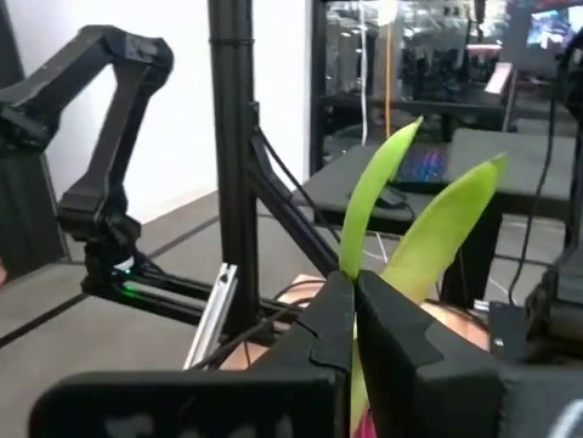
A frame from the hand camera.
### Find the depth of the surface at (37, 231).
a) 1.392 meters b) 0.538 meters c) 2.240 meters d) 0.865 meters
c) 2.240 meters

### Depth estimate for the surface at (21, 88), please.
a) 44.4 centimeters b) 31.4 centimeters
a) 44.4 centimeters

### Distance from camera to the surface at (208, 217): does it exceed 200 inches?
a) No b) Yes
a) No

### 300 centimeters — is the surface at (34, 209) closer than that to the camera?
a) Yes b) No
a) Yes

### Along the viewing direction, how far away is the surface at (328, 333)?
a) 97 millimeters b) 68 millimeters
b) 68 millimeters

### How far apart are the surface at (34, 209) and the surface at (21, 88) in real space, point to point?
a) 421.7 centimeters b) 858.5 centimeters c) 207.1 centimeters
c) 207.1 centimeters

